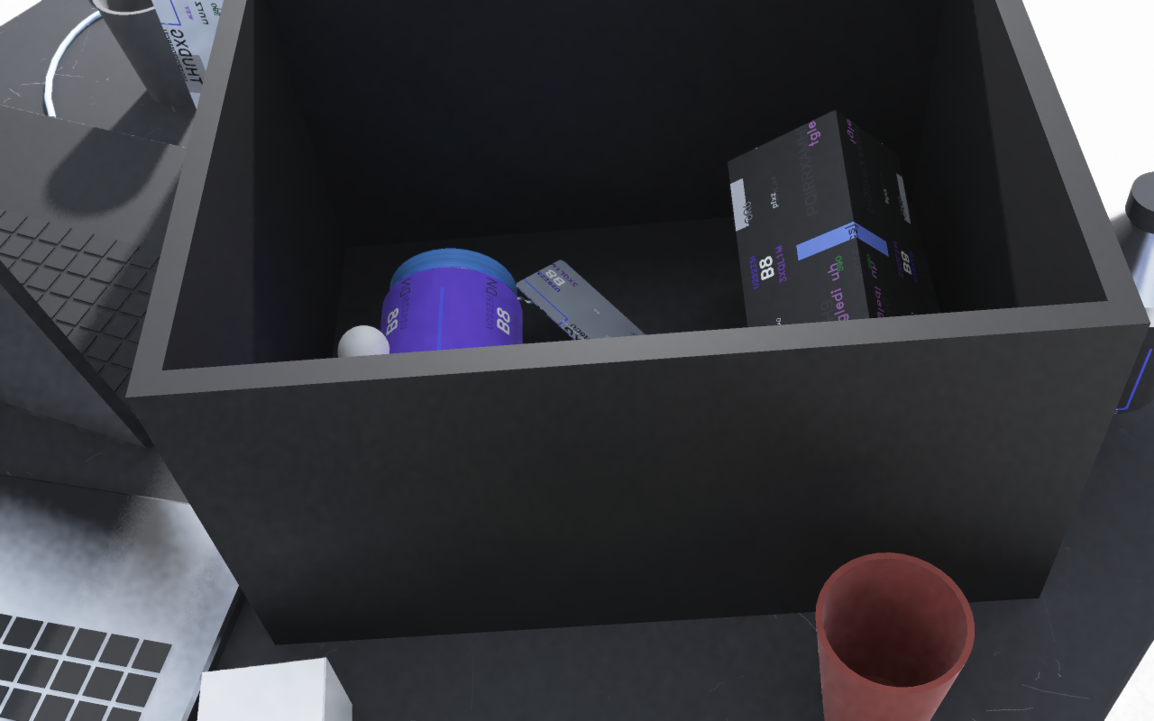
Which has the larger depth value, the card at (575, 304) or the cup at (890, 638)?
My answer is the card.
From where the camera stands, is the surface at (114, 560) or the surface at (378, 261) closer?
Closer: the surface at (114, 560)
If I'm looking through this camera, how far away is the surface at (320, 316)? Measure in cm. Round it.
Somewhere near 78 centimeters.
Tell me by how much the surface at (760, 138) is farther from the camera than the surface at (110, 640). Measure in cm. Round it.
11 centimeters behind.
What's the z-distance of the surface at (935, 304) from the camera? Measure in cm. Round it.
78 centimeters.
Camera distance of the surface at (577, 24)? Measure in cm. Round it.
About 72 centimeters.
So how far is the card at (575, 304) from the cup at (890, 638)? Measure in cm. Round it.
27 centimeters or so.
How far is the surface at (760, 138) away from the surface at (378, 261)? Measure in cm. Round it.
Around 26 centimeters, point to point.
